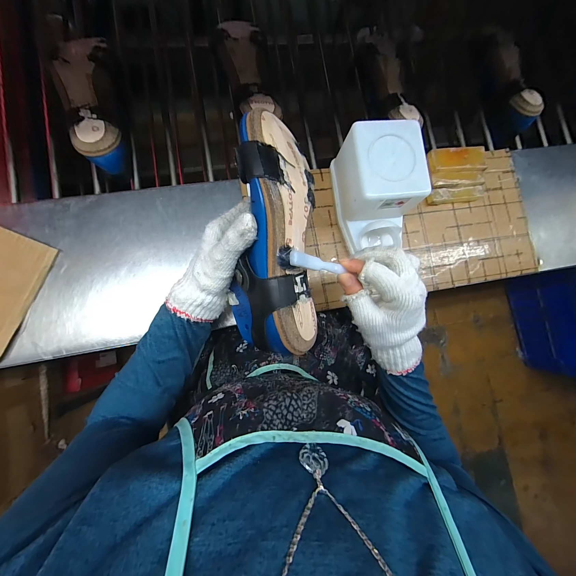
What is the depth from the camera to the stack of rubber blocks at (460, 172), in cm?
43.1
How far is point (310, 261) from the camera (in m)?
0.232
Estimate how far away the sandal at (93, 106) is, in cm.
40.9
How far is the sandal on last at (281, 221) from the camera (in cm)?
25.0
